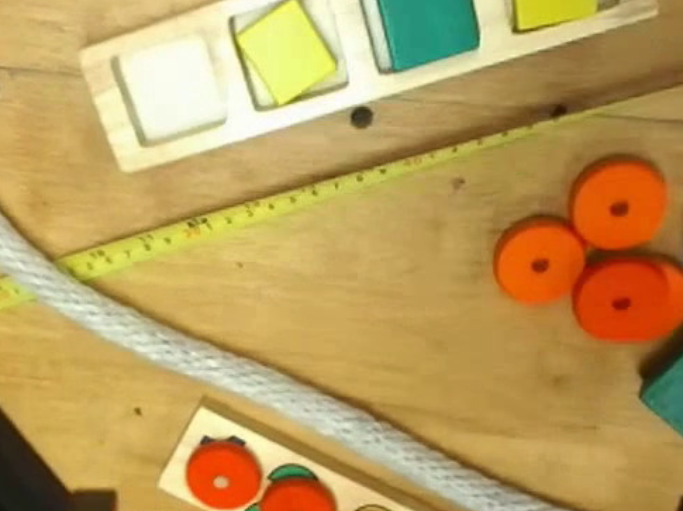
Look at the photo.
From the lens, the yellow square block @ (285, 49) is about 40.2 cm away.
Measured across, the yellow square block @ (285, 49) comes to 2.8 cm.
